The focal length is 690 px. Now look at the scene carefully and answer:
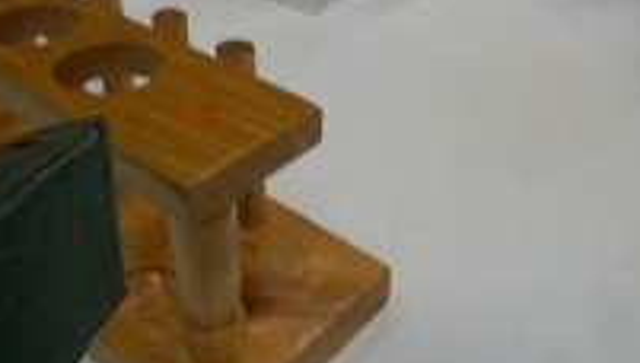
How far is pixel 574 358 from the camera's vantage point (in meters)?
0.19

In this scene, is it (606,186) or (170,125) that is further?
(606,186)

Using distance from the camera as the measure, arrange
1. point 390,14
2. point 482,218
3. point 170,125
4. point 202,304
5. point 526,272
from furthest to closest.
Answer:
point 390,14
point 482,218
point 526,272
point 202,304
point 170,125

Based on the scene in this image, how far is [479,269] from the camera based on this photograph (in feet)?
0.72

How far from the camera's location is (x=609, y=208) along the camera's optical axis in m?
0.24

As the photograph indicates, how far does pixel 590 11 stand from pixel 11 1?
0.975ft

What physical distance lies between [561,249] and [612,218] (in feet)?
0.09

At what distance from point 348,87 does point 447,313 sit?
0.13 m

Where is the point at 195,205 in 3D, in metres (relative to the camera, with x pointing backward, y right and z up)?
(-0.124, -0.021, -0.004)

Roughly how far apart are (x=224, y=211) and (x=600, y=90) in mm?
217

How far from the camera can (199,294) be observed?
0.517 ft

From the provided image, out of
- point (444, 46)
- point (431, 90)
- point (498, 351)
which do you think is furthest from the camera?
point (444, 46)

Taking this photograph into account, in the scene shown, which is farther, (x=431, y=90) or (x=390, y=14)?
(x=390, y=14)

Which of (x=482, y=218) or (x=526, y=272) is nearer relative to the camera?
(x=526, y=272)

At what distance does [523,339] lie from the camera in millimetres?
199

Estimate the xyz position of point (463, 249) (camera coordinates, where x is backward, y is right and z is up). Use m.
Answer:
(-0.227, 0.048, -0.022)

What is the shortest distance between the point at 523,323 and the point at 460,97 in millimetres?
124

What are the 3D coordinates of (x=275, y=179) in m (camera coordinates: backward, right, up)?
(-0.256, -0.015, 0.001)

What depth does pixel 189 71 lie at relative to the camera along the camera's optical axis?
15.0 cm

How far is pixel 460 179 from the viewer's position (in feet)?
0.84

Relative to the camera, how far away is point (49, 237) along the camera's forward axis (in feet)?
0.25

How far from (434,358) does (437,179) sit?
7.9 centimetres

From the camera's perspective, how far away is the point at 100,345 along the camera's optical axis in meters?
0.19
